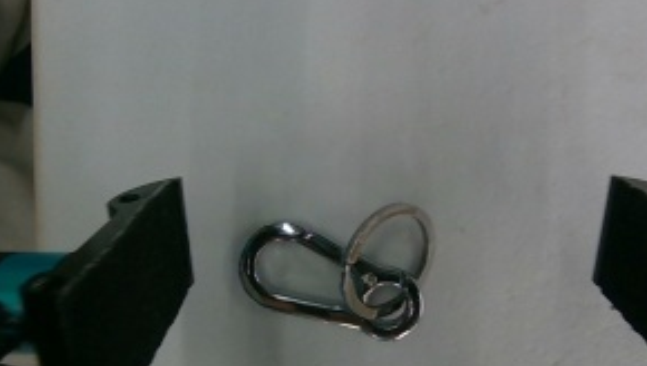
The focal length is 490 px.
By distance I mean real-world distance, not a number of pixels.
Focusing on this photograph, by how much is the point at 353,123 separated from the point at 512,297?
0.214 feet

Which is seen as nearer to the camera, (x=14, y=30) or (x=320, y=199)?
(x=320, y=199)

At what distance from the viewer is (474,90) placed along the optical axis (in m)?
0.133

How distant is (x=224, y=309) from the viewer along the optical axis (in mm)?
134

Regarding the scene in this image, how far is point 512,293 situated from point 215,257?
0.271 ft

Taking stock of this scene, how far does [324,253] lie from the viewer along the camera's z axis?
5.23 inches

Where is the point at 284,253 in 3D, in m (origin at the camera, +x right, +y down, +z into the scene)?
(-0.010, 0.019, 0.133)

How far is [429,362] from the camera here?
0.133 metres

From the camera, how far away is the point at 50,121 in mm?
135

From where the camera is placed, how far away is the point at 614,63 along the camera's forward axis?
13.3cm

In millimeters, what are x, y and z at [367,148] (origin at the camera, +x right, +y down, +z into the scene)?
(12, -10, 134)

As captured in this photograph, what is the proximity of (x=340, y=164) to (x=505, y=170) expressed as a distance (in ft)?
0.151

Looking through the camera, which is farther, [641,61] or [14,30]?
[14,30]

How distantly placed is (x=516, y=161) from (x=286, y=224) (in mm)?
66

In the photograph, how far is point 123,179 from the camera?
0.134 metres

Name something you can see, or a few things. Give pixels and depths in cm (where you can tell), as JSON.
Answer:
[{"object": "white foam mat", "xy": [491, 59], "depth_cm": 13.3}, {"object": "larger thin split ring", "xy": [389, 251]}]

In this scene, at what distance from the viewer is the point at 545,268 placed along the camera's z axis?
0.133 metres
